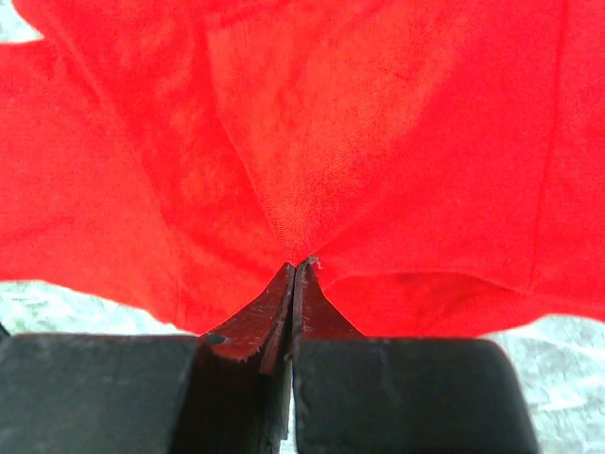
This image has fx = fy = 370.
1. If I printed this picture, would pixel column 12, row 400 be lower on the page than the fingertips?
Yes
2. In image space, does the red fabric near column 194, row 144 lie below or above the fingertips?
Above
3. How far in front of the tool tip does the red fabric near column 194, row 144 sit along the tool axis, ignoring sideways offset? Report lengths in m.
0.10 metres
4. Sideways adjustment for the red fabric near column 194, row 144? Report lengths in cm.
Left: 7 centimetres
